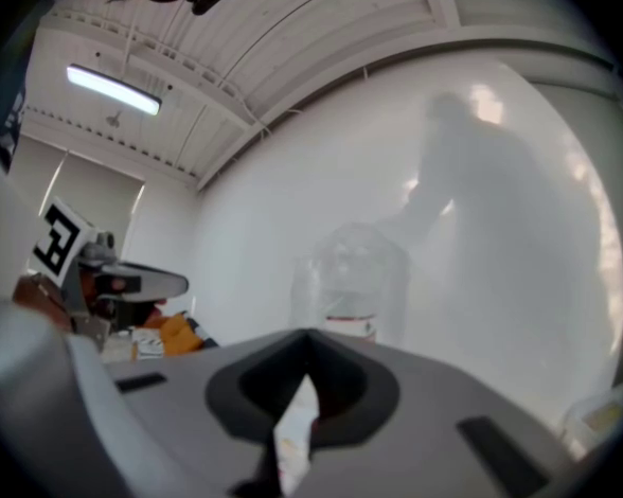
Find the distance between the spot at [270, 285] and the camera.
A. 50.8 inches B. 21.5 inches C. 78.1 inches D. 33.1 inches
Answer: D.
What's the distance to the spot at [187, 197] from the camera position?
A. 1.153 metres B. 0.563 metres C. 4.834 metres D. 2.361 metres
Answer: D.
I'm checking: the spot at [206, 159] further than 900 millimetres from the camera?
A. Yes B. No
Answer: A.
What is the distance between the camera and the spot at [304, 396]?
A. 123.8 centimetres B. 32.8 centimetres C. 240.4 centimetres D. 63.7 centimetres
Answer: B.
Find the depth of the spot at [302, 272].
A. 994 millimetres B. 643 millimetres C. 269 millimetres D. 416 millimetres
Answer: D.
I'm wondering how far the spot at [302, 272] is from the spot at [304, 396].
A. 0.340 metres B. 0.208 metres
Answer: A.
